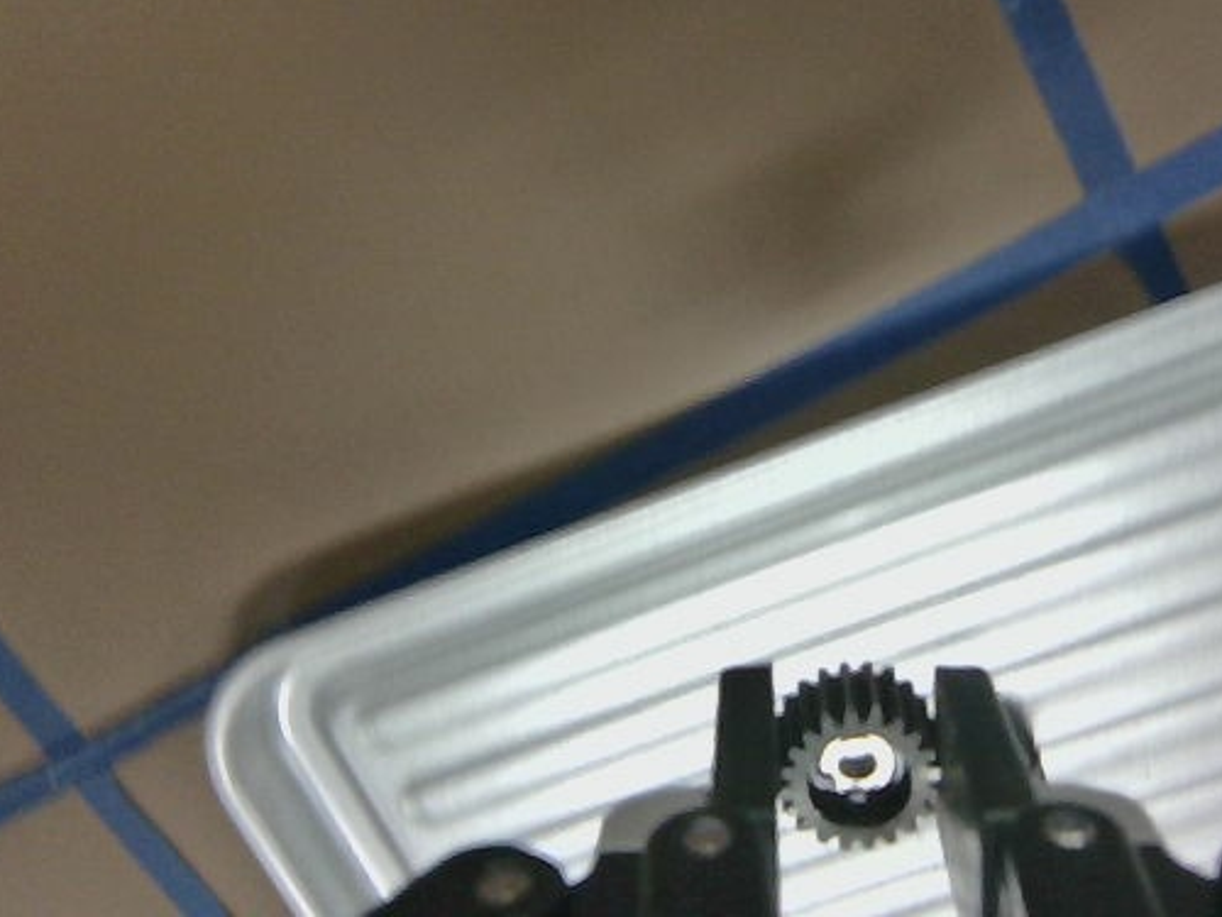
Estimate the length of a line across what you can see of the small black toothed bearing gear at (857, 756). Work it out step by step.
Real size: about 2.1 cm
Endpoints: (854, 670), (861, 844)
Apparent size = sqrt((861 - 854)^2 + (844 - 670)^2) = 174 px
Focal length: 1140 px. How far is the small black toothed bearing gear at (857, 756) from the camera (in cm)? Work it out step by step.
Depth = focal length * real size / apparent size = 1140 * 2.1 / 174 = 13.8 cm
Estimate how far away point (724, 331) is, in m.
0.210
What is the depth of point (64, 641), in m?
0.231
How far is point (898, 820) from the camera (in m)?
0.132
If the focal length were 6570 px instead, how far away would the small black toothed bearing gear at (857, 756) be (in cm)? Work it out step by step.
Depth = focal length * real size / apparent size = 6570 * 2.1 / 174 = 79.3 cm
